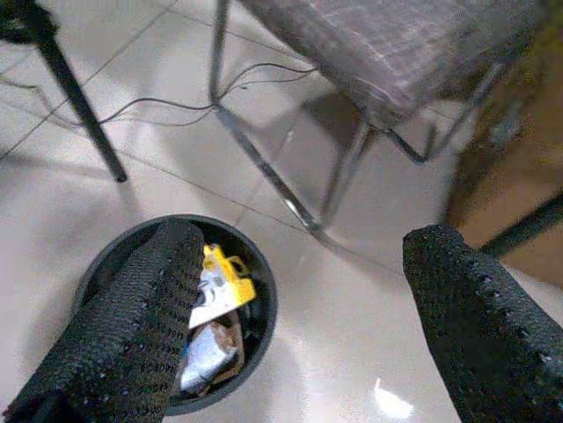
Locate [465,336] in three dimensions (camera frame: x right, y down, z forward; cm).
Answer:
(3.7, 2.6, 7.3)

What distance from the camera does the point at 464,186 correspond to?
0.803 m

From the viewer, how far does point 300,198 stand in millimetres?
814

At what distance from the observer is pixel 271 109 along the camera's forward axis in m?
0.929

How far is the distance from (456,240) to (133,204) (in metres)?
0.770

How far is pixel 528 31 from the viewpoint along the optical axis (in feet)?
1.725

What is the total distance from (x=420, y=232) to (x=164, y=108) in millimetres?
904

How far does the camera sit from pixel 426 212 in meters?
0.829

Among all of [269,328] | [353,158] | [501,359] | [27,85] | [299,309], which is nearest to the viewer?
[501,359]

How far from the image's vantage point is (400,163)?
885 millimetres

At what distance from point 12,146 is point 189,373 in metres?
0.669

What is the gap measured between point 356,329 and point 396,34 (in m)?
0.511

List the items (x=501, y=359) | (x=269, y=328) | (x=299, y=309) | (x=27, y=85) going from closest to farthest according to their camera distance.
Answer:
(x=501, y=359), (x=269, y=328), (x=299, y=309), (x=27, y=85)

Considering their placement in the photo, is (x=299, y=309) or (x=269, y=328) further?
(x=299, y=309)

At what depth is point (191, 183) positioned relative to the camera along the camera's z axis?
80.4cm

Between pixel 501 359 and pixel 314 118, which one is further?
pixel 314 118

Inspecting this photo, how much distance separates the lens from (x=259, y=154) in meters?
0.854

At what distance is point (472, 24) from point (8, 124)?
3.109ft

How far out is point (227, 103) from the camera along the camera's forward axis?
36.45 inches

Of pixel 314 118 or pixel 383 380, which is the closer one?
pixel 383 380

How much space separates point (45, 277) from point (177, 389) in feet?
1.241

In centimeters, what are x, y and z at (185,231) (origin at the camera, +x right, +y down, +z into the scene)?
(-2.6, 0.6, 9.3)

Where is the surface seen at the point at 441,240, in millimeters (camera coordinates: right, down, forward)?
(39, 8, 88)
